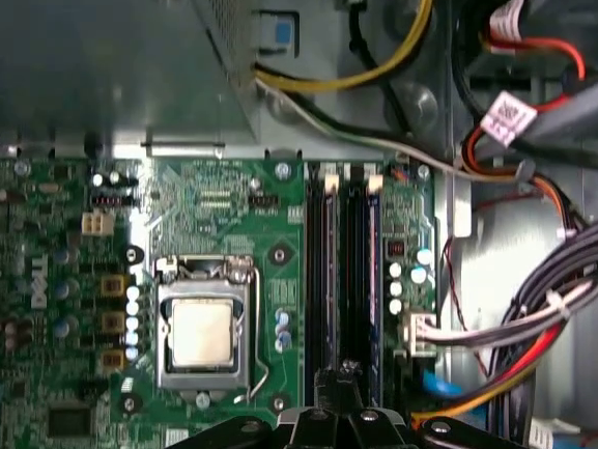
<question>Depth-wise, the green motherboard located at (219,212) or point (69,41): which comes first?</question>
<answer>Point (69,41), by the look of it.</answer>
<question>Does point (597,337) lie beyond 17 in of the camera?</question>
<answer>Nope</answer>
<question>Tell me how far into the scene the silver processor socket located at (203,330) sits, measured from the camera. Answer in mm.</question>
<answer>That's 204 mm.</answer>
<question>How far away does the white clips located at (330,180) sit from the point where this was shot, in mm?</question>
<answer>193 mm from the camera.</answer>
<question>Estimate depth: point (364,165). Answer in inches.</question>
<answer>It's 8.4 in away.</answer>
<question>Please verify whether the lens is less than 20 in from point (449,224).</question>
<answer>Yep</answer>
